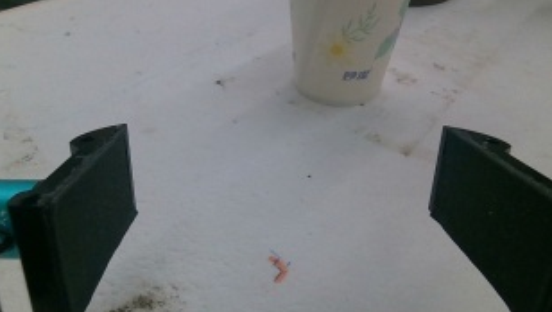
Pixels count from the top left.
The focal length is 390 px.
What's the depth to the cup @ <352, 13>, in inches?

Approx. 7.6 inches.

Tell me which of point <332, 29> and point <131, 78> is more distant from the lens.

Point <131, 78>.

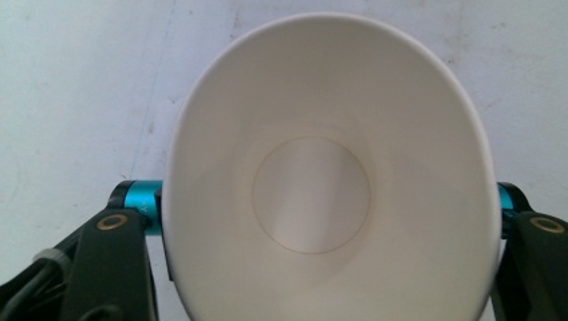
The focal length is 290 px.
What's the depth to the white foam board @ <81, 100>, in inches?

Approx. 6.4 inches.

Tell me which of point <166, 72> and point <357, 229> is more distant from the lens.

Point <166, 72>.

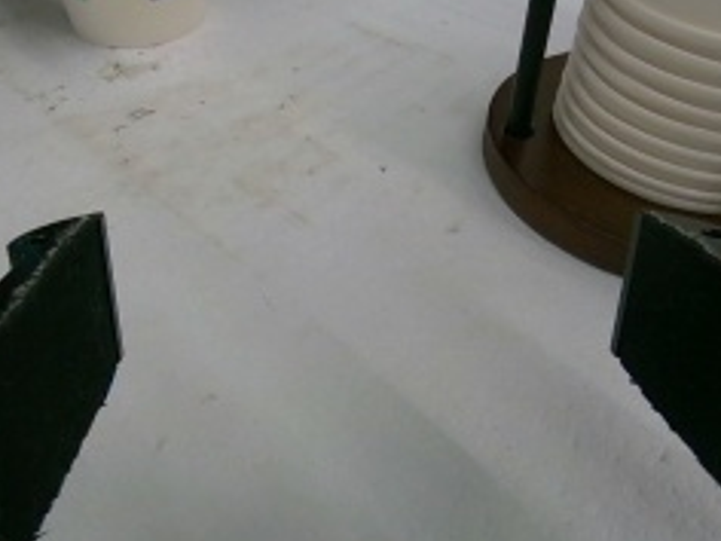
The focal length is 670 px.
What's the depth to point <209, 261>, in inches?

Approx. 6.7 inches.

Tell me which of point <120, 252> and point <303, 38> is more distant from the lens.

Point <303, 38>.

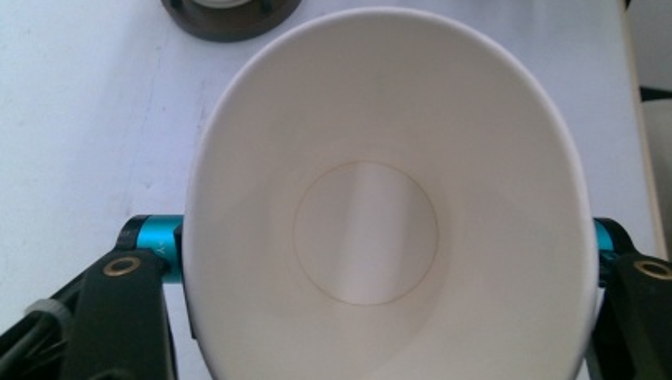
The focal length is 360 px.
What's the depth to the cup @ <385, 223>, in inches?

Approx. 4.6 inches.

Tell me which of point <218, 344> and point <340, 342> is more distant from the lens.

Point <340, 342>.

